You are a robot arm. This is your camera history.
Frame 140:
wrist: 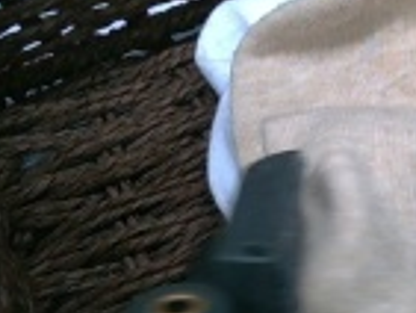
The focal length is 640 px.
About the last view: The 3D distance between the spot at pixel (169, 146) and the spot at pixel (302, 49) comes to 55 millimeters.
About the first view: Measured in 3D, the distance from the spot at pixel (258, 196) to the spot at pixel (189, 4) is 125 millimeters.
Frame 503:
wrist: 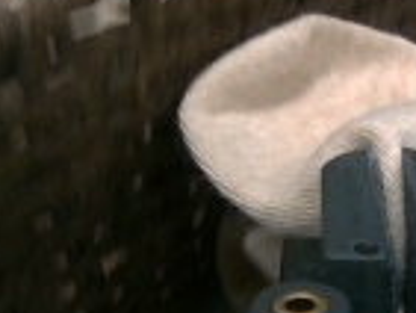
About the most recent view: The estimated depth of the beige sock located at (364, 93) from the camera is 139 millimeters.
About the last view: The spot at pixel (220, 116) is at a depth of 124 millimeters.
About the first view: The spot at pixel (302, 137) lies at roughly 125 millimeters from the camera.
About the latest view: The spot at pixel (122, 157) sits 137 millimeters from the camera.
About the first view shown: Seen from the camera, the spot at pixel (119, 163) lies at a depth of 192 millimeters.
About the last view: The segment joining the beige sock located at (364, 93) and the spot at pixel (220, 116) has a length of 36 millimeters.
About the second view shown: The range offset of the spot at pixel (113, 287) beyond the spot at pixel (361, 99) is 23 millimeters.
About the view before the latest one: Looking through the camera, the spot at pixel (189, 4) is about 204 millimeters away.
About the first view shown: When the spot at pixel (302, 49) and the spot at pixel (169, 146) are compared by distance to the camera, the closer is the spot at pixel (302, 49).
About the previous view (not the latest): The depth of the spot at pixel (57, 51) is 205 millimeters.
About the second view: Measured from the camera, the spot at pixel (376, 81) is 140 millimeters away.
